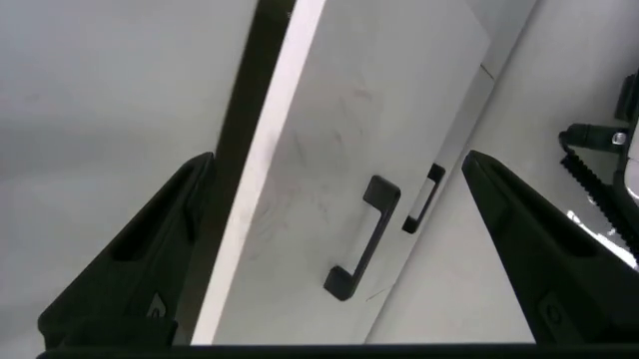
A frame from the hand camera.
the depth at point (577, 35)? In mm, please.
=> approx. 501mm
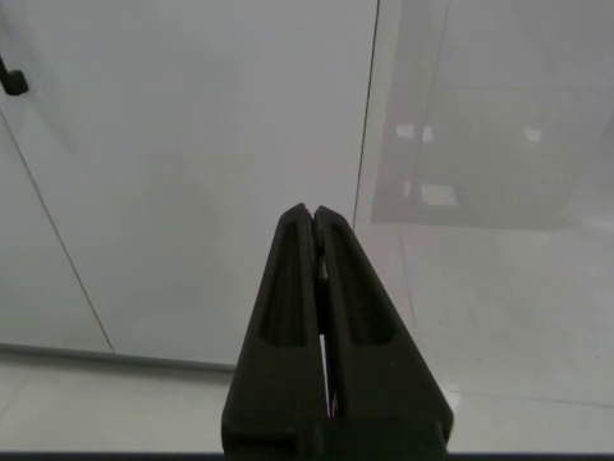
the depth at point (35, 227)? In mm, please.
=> approx. 516mm
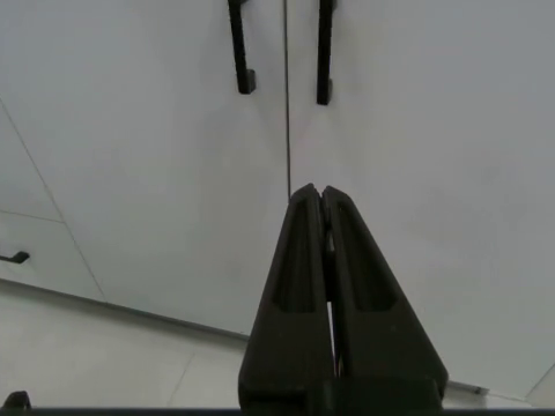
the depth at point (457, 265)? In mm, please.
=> approx. 432mm
